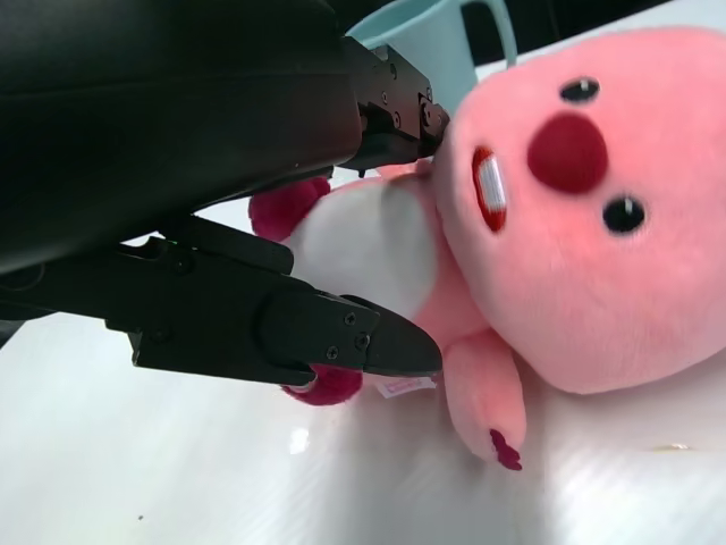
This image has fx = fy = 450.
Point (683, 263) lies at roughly 115 mm from the camera.
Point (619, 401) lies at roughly 167 mm from the camera.
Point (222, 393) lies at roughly 259 mm from the camera.
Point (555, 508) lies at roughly 150 mm from the camera.
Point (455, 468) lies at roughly 174 mm from the camera.
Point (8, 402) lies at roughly 364 mm from the camera.
